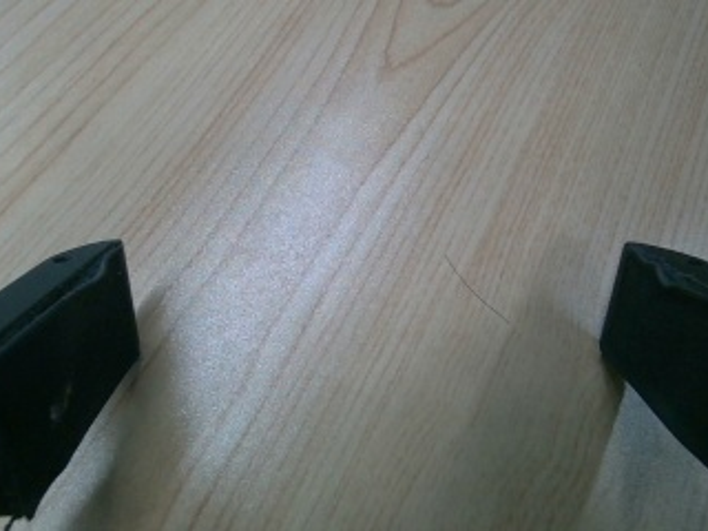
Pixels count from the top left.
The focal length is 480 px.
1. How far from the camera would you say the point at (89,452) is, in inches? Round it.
3
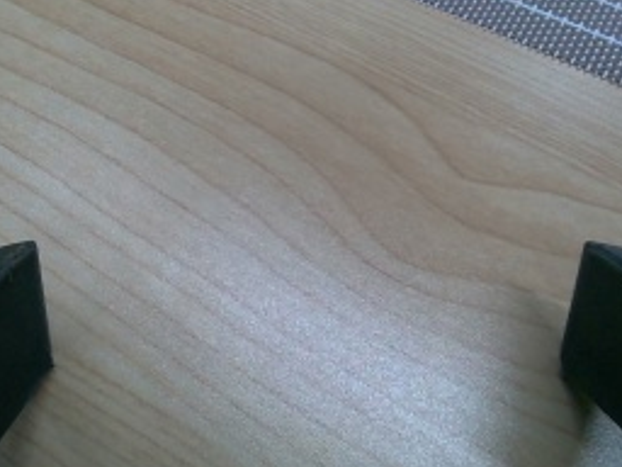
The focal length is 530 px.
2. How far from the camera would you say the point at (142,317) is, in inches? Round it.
4
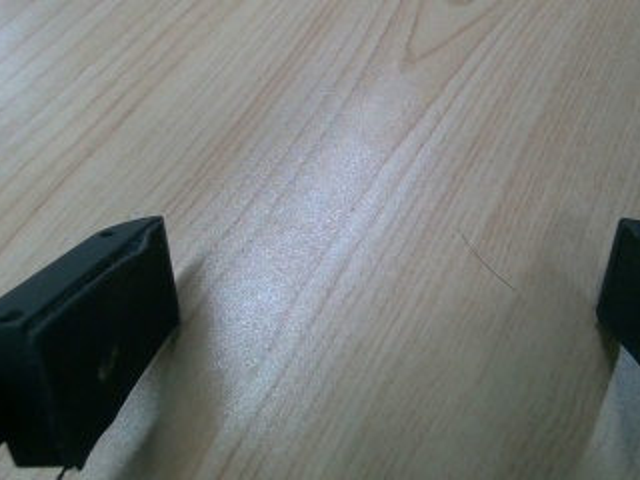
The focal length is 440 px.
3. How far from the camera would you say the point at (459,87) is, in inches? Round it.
5
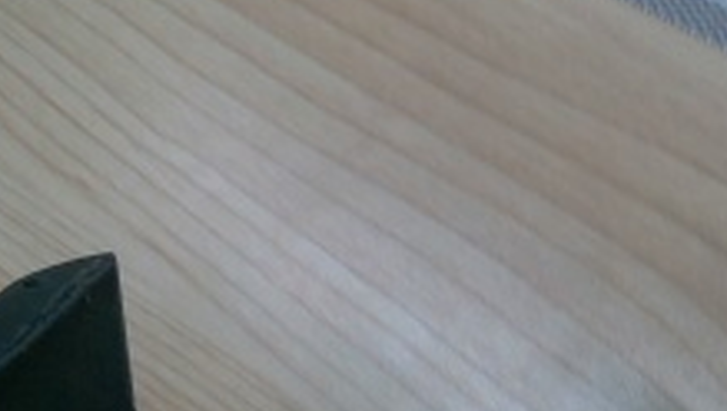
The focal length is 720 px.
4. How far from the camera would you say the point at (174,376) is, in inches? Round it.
5
